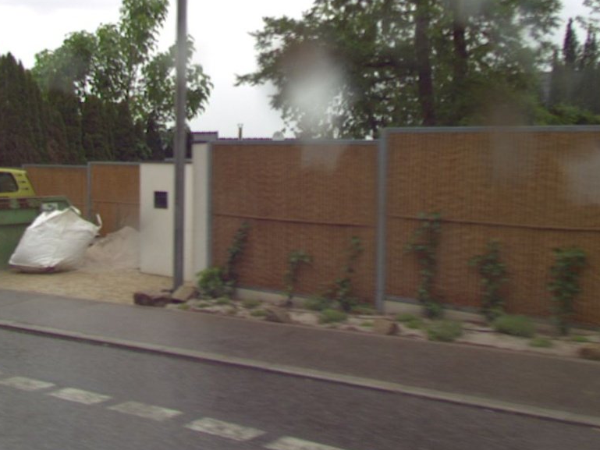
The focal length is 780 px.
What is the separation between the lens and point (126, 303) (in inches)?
356

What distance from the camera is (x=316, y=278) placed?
29.7 feet

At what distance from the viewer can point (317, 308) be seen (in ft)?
28.2

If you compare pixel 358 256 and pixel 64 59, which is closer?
pixel 358 256

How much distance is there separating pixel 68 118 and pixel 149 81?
5.32 m

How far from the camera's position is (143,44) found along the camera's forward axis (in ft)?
106

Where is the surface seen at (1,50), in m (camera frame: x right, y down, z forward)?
(-8.71, -4.94, 21.76)

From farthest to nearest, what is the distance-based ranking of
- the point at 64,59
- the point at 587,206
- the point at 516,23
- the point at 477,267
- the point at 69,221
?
the point at 64,59 → the point at 516,23 → the point at 69,221 → the point at 477,267 → the point at 587,206

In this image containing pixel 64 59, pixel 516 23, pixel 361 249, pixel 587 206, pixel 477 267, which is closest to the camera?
pixel 587 206

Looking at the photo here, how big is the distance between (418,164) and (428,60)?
12.3m

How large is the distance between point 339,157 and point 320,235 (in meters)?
0.91

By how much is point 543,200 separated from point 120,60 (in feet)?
74.4

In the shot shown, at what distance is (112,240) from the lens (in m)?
14.3

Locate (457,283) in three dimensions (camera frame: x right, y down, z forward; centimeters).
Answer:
(155, 57, 805)

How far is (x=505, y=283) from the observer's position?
775cm

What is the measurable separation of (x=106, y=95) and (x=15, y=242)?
15.0 metres

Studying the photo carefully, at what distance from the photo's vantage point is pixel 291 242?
30.2ft

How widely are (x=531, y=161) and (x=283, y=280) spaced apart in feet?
10.4

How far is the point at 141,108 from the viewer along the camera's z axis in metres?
33.6

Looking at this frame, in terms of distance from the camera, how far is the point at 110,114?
1078 inches

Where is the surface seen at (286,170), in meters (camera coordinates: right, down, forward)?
(-0.17, -0.62, 9.19)

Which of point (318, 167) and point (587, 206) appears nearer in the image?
point (587, 206)
